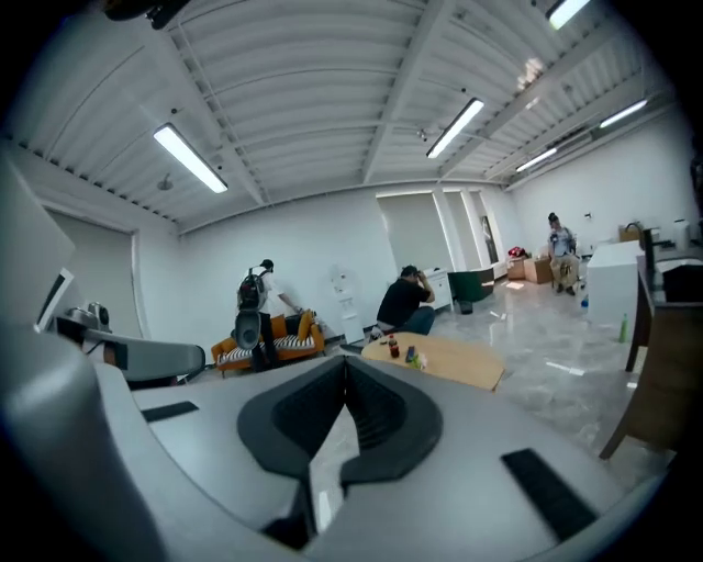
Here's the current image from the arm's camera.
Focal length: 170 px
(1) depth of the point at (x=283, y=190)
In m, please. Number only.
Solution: 2.75
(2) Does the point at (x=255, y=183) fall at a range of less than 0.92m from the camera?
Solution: No
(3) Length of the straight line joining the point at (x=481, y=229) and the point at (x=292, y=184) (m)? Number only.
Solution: 4.54
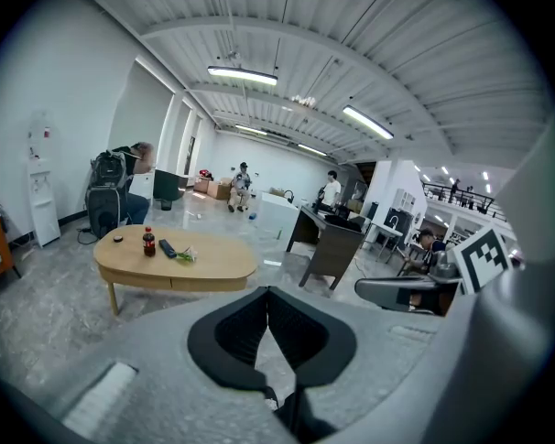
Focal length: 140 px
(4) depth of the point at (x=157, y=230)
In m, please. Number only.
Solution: 0.78
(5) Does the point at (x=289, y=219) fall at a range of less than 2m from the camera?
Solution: No
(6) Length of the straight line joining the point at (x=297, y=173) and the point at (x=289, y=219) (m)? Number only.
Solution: 3.07
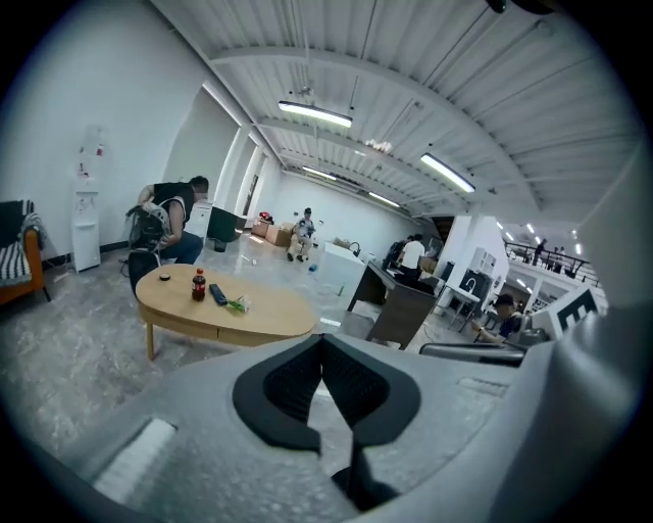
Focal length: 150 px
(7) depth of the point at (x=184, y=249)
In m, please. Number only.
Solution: 1.12
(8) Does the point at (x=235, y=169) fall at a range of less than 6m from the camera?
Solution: Yes
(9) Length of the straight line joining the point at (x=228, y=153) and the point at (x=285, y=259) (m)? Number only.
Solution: 2.72
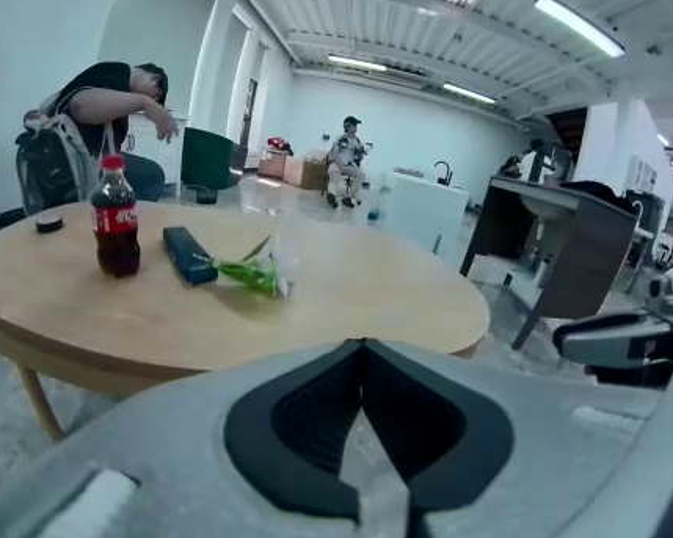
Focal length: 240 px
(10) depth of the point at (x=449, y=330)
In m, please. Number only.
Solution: 0.32
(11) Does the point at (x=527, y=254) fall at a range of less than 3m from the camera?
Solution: Yes
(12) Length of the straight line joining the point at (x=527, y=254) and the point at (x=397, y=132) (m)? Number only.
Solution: 3.85
